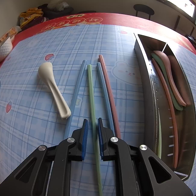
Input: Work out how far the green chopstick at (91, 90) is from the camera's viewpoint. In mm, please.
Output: roughly 143mm
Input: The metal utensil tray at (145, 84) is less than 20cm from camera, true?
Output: yes
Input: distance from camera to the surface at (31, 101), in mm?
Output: roughly 144mm
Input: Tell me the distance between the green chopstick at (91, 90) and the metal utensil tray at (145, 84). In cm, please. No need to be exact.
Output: roughly 9cm
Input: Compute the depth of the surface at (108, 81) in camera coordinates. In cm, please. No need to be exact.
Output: roughly 15cm
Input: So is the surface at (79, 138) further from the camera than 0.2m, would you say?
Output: no
